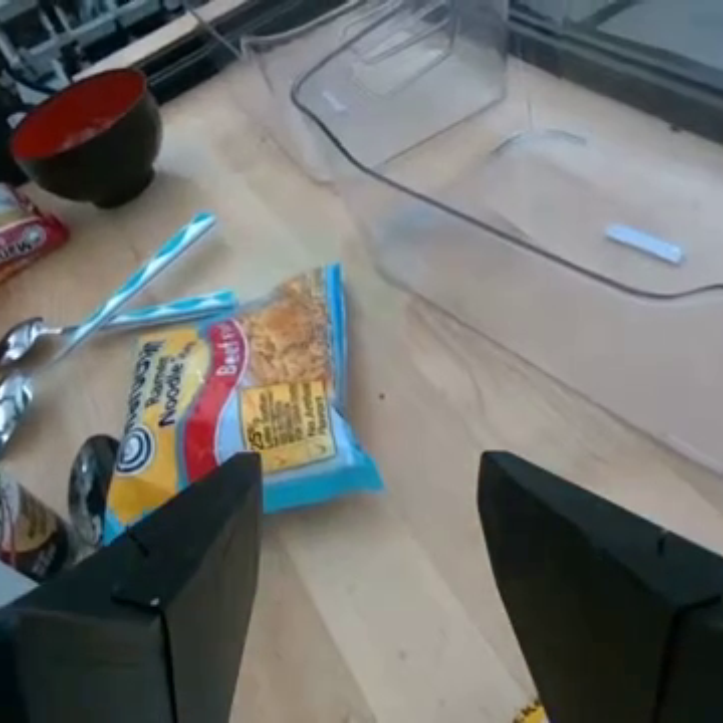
Looking down the gripper's axis, the fingertips are behind the blue-and-yellow noodle pack near (244, 402) by 6.0 inches.
The blue-and-yellow noodle pack near (244, 402) lies to the gripper's left.
